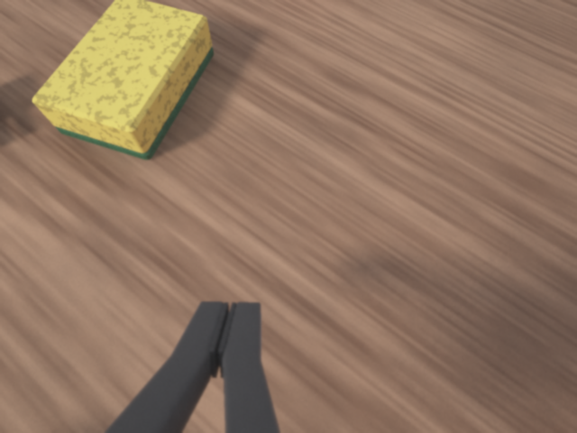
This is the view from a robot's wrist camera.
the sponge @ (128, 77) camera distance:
18 centimeters
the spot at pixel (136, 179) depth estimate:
19 centimeters
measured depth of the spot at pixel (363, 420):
14 centimeters
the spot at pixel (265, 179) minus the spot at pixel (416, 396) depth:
4 centimeters
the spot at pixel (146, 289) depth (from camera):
16 centimeters
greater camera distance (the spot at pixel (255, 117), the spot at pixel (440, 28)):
the spot at pixel (440, 28)
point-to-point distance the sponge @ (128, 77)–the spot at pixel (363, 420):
20 centimeters
